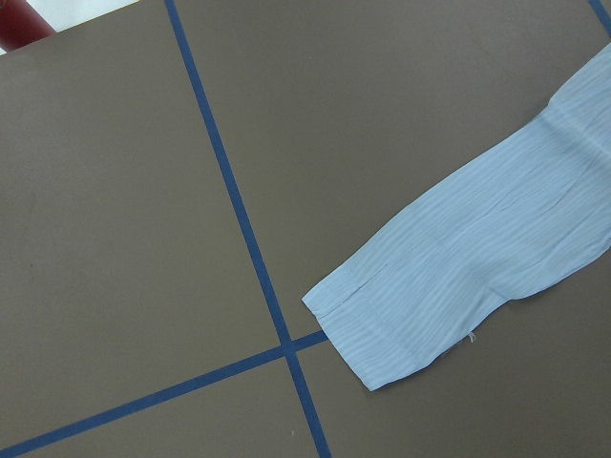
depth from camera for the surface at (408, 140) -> The camera is 423 mm from the surface at (408, 140).
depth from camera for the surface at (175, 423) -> The camera is 388 mm from the surface at (175, 423).
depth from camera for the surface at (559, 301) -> The camera is 383 mm from the surface at (559, 301).
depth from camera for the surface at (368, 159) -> The camera is 422 mm from the surface at (368, 159).
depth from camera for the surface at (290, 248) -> The camera is 411 mm from the surface at (290, 248).
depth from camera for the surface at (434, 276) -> The camera is 393 mm from the surface at (434, 276).
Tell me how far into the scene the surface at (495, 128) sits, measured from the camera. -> Looks like 419 mm.
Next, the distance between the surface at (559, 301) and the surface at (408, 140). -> Roughly 195 mm in a straight line.
